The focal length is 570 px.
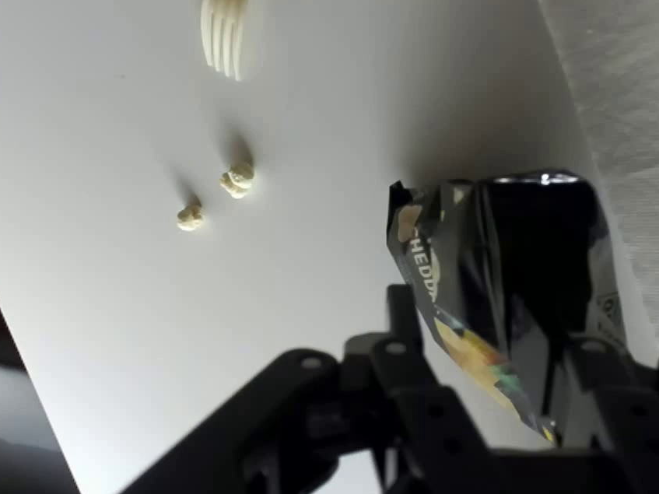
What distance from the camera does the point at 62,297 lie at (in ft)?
1.572

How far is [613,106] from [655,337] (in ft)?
0.367

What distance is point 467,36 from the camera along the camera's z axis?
25.9cm

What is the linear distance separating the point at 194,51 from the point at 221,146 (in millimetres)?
54

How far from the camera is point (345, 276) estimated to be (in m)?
0.342

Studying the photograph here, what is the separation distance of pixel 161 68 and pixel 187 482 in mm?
302

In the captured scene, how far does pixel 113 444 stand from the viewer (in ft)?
1.775

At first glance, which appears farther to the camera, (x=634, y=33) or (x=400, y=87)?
(x=400, y=87)

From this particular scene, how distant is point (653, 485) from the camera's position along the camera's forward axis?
76 millimetres

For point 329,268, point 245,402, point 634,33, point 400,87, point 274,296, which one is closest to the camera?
point 245,402

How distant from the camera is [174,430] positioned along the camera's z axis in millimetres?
488

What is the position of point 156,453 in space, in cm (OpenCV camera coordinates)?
(-15.5, 18.5, 51.5)

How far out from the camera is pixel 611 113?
0.244 meters

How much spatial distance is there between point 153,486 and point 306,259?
0.870 ft

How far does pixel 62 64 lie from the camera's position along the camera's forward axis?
376 mm

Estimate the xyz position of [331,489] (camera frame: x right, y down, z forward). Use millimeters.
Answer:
(1, 185, 429)

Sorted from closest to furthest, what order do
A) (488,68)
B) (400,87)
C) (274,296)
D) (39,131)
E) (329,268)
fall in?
(488,68)
(400,87)
(329,268)
(274,296)
(39,131)

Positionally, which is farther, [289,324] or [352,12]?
[289,324]

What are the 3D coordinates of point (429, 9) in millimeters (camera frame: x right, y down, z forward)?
(46, -108, 262)

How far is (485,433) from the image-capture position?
342mm

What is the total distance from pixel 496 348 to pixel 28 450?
1289 millimetres

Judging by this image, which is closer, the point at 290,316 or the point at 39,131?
the point at 290,316
